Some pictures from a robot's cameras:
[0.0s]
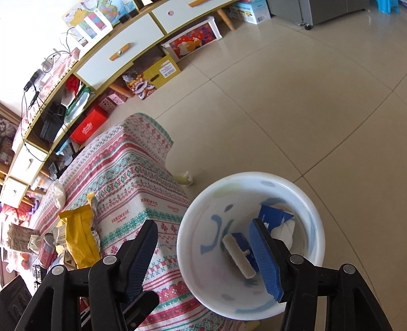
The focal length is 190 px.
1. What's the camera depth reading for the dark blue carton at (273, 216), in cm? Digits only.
32.8
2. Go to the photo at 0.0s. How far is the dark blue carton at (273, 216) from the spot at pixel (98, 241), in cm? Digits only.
32.5
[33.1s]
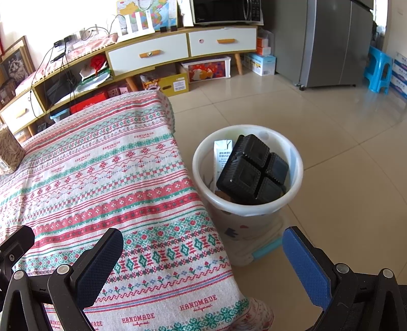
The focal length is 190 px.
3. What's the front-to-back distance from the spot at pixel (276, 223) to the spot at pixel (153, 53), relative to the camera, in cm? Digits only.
52.2
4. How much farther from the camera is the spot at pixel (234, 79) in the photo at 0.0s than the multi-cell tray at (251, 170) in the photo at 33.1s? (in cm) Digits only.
46.1
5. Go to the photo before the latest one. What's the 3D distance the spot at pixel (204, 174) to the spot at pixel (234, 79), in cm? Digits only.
44.7
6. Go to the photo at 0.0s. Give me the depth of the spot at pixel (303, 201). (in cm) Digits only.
19.9
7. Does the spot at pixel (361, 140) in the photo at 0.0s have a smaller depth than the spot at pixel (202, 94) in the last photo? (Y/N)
Y
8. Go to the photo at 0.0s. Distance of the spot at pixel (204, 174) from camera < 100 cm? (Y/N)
Y
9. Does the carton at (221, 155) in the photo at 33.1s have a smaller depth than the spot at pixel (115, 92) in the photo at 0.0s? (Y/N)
Y
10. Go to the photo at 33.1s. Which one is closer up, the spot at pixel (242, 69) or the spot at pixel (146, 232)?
spot at pixel (146, 232)
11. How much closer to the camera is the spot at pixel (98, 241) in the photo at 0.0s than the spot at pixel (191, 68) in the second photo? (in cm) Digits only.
86.2
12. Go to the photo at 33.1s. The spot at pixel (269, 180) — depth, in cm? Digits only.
30.9
